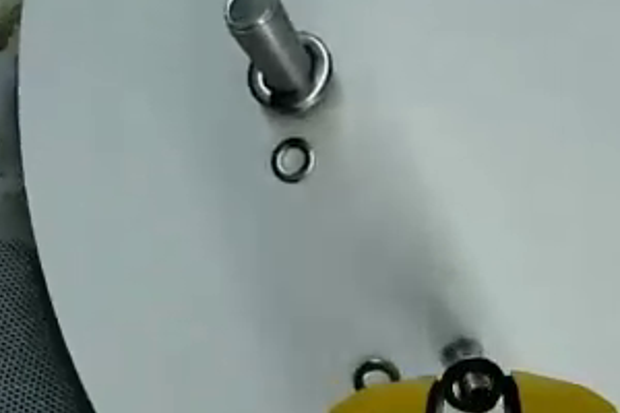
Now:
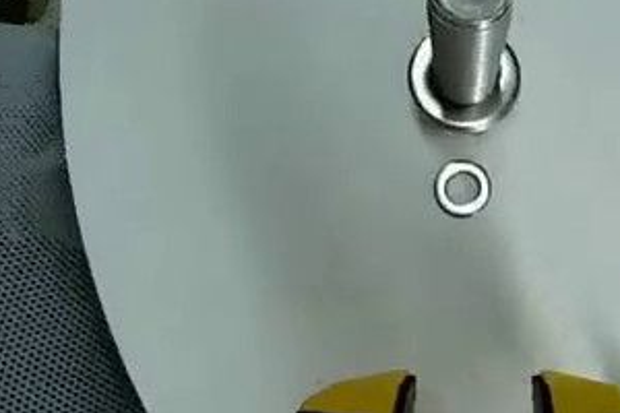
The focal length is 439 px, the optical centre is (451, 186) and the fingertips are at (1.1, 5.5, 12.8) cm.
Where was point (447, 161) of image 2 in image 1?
[282, 141]
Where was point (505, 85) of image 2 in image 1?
[317, 71]
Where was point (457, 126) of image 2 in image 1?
[286, 110]
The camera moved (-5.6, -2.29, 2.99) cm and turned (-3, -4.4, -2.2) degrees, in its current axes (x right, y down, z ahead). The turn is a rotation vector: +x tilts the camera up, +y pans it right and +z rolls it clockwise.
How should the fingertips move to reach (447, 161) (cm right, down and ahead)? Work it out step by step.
In image 1: (282, 141)
Lens distortion: too large to triangulate
Depth by eye ~ 15.3 cm
Right of the camera = (x - centre x) * depth / focal length = (447 - 451) * 15.3 / 439 = -0.1 cm
Down from the camera = (y - centre y) * depth / focal length = (161 - 186) * 15.3 / 439 = -0.9 cm
Offset = (right, down, depth) - fingertips = (-0.1, -0.9, 15.3) - (1.1, 5.5, 12.8) = (-1.2, -6.4, 2.5) cm
Would closing now pinch that exact spot? no
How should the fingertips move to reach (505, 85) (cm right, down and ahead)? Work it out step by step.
In image 1: (317, 71)
Lens distortion: small
Corrected for the turn = (317, 71) rotated by (3, 4.4, 2.2) degrees = (356, 44)
Disparity in x = 356 - 505 = -149 px
Pixels from centre = 356 - 451 = -95 px
Depth = (focal length * move right - pixels from centre * move ahead) / disparity = (439 * (-5.6) - (-95) * 2.99) / (-149) = (-2458.4 - (-284.05)) / (-149) = -2174.35 / (-149) = 14.6 cm
Right of the camera = (x - centre x) * depth / focal length = (505 - 451) * 14.6 / 439 = 1.8 cm
Down from the camera = (y - centre y) * depth / focal length = (85 - 186) * 14.6 / 439 = -3.4 cm
Offset = (right, down, depth) - fingertips = (1.8, -3.4, 14.6) - (1.1, 5.5, 12.8) = (0.7, -8.9, 1.8) cm
Would closing now pinch that exact spot? no
